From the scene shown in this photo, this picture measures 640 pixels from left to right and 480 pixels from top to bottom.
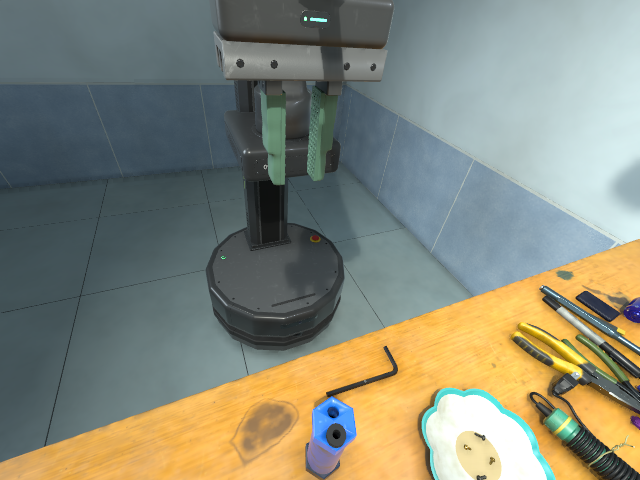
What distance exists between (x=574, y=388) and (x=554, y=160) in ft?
3.179

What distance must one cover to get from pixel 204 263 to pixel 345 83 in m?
1.696

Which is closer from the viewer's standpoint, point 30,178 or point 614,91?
point 614,91

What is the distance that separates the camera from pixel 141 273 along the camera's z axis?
137.7 centimetres

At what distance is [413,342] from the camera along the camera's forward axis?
382 mm

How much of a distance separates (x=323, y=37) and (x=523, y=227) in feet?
4.212

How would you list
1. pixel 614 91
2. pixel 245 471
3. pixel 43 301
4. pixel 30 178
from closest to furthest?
pixel 245 471, pixel 614 91, pixel 43 301, pixel 30 178

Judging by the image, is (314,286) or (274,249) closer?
(314,286)

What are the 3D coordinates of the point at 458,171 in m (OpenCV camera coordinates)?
(0.675, -0.334, 1.401)

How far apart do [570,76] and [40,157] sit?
2646 mm

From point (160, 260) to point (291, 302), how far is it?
831 mm

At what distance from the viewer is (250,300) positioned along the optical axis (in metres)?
1.013

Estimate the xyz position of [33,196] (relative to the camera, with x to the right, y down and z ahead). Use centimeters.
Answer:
(-174.2, -26.5, 175.0)

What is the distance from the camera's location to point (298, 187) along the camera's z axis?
2.118 m

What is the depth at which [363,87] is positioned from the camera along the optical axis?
2.004 meters

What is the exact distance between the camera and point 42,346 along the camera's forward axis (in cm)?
107.3

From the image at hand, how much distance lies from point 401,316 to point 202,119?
1.784 m

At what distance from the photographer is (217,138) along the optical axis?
2.083 m

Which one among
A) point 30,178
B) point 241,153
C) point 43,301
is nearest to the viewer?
point 241,153

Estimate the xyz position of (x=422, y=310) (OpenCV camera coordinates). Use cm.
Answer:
(48.6, 33.4, 136.3)

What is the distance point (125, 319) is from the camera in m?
1.187

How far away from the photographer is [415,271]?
1560mm

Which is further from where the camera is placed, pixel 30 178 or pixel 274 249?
pixel 30 178
